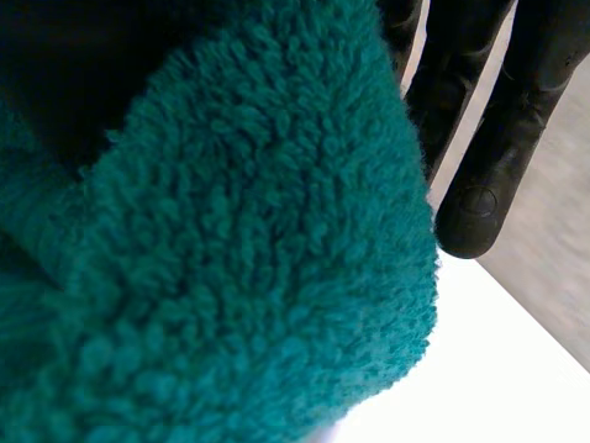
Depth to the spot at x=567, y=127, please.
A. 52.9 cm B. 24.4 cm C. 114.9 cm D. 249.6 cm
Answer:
A
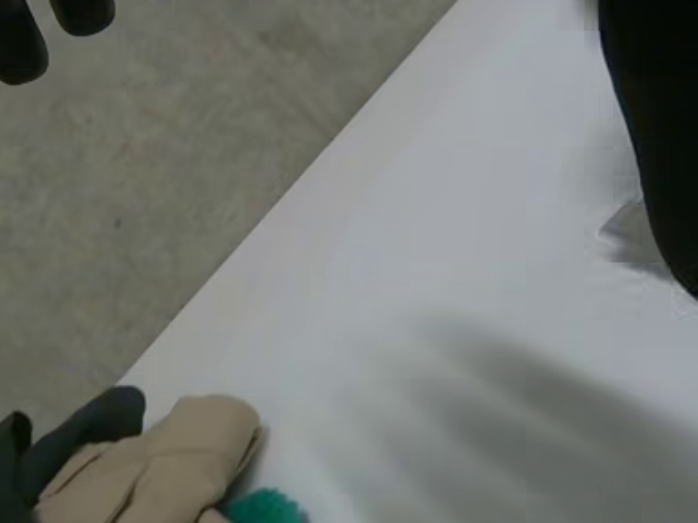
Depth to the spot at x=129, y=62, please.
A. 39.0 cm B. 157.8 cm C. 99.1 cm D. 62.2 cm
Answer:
D
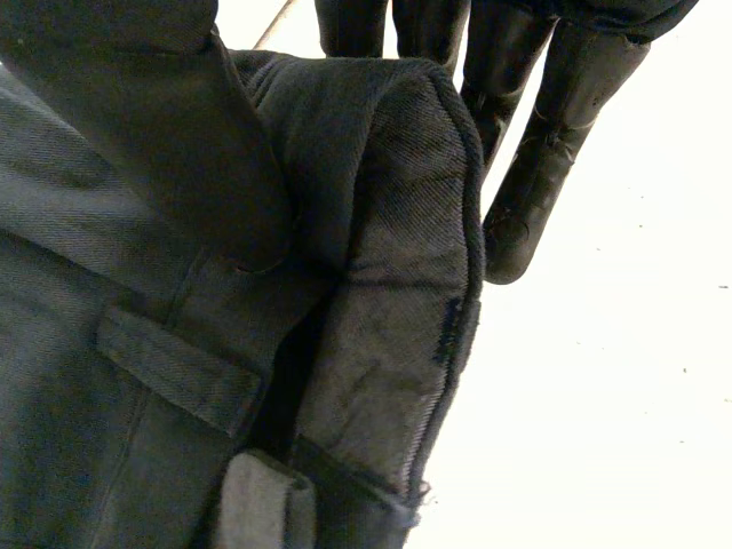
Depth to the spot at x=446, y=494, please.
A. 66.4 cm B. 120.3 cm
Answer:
A
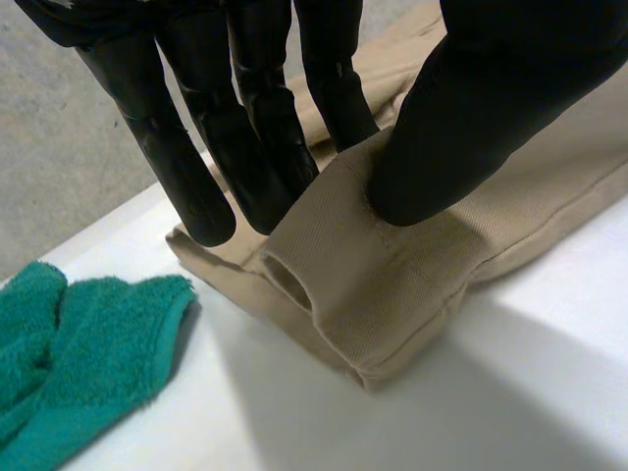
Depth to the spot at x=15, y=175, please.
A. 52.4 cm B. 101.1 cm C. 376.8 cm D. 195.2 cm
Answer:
A
